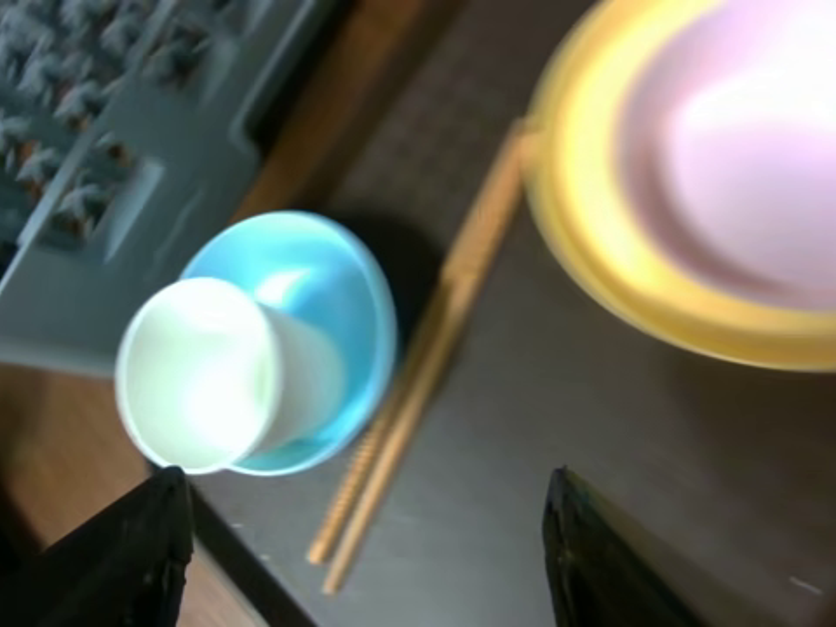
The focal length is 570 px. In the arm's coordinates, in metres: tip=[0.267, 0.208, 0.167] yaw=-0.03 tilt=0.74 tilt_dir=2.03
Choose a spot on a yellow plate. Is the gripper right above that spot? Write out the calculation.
Yellow plate: pixel (742, 331)
Spot straight below the gripper: (513, 464)
Offset right in the picture: about 0.090 m
Offset up in the picture: about 0.053 m
Picture right, in the arm's axes = (cos(yaw), sin(yaw)) = (cos(-0.03), sin(-0.03)) = (1.000, -0.030)
Picture up, in the arm's axes = (-sin(yaw), cos(yaw)) = (0.030, 1.000)
Move = offset right * picture right + offset up * picture up = 0.090 * (1.000, -0.030) + 0.053 * (0.030, 1.000) = (0.092, 0.050) m
Goal = tip + move = (0.267, 0.208) + (0.092, 0.050) = (0.359, 0.258) m
Length of the move = sqrt(0.092^2 + 0.050^2) = 0.105 m
Lined up (within 0.02 m)? 0.105 >= 0.02, so no
